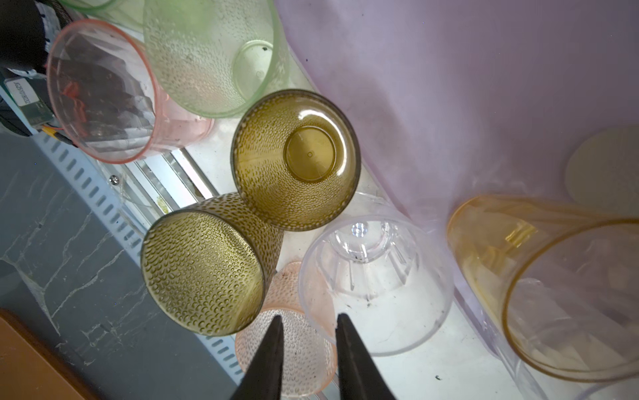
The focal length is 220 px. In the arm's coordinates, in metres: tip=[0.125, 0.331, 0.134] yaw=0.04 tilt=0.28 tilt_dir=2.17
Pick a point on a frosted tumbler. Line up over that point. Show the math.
Frosted tumbler: at (551, 236)
Spot straight below the gripper: (323, 225)
Error right in the picture ≈ 0.109 m
Error up in the picture ≈ 0.032 m (measured in the arm's xy plane; from this camera angle, the point appears below the landing spot)
Picture right, in the arm's axes = (cos(yaw), sin(yaw)) = (cos(0.04), sin(0.04)) = (0.999, 0.040)
Picture up, in the arm's axes = (-sin(yaw), cos(yaw)) = (-0.040, 0.999)
Move = error right * picture right + error up * picture up = 0.109 * (0.999, 0.040) + 0.032 * (-0.040, 0.999) = (0.108, 0.036) m
Goal = tip + move = (0.125, 0.331) + (0.108, 0.036) = (0.233, 0.367) m
Length of the move = sqrt(0.108^2 + 0.036^2) = 0.114 m
Lined up to begin with (within 0.02 m)? 0.114 >= 0.02, so no
